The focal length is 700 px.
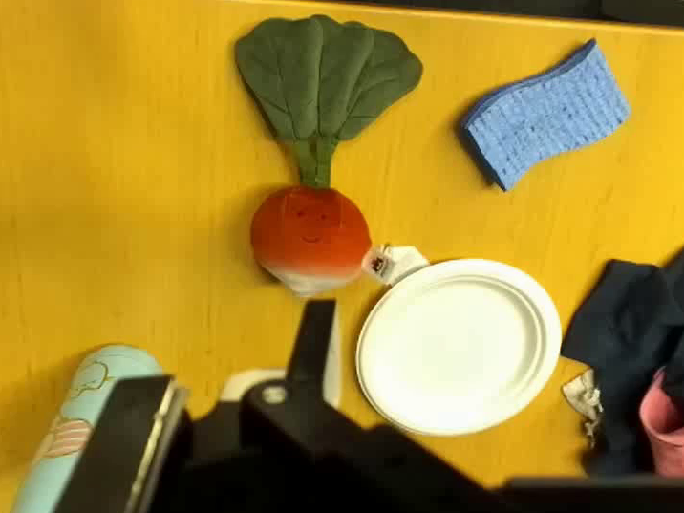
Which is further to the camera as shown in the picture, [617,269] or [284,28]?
[617,269]

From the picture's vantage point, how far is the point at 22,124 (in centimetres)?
49.9

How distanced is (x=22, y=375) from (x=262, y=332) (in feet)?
0.624

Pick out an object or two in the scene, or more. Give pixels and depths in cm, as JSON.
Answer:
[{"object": "white plate", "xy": [459, 348], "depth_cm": 59.1}]

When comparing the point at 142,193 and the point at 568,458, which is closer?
the point at 142,193

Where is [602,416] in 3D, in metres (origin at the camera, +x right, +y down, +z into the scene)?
(0.239, 0.147, 0.624)

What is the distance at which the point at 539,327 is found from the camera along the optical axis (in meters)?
0.581

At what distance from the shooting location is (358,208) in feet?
1.754

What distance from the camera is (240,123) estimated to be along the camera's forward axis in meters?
0.505

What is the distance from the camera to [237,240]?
543 millimetres

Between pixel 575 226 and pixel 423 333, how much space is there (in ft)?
0.501

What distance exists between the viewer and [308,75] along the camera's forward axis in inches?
18.84

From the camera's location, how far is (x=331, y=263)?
47.4 cm

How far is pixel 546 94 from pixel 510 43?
0.145 feet

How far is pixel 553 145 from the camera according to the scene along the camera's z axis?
0.502 meters

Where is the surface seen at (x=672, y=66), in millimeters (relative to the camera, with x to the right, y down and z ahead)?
(246, -142, 501)

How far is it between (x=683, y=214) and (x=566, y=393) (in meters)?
0.189
